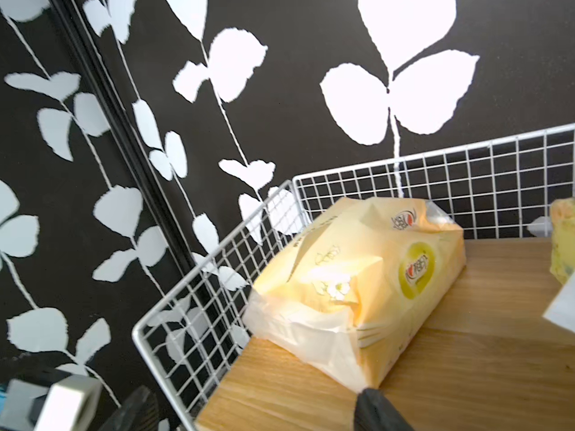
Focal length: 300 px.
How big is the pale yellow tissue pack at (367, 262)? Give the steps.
Physical size ≈ 12.1 cm
Edge pixels: (299, 358), (413, 199)
Size in the image = √((413 - 299)² + (358 - 199)²) = 196 px
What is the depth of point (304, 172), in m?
0.401
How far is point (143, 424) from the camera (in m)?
0.082
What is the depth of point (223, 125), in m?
0.457
